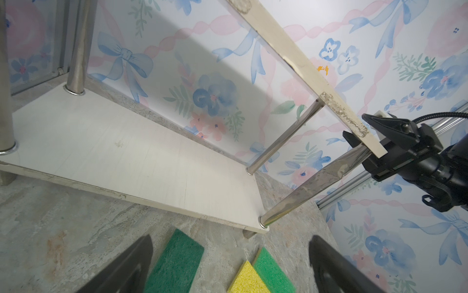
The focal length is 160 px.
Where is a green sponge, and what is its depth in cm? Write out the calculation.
Location: (171, 277)
Endpoints: (158, 259), (193, 278)
Apparent size = sqrt((193 - 158)**2 + (278 - 259)**2) = 40 px
True size ~ 6.9 cm
Depth = focal length * true size / apparent size = 160 * 6.9 / 40 = 27.6 cm
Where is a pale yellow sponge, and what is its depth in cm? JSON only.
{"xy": [247, 283], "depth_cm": 34.3}
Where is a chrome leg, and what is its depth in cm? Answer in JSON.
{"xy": [85, 33], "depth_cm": 27.1}
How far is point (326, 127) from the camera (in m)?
0.661
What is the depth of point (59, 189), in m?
0.263
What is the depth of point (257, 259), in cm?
39.0
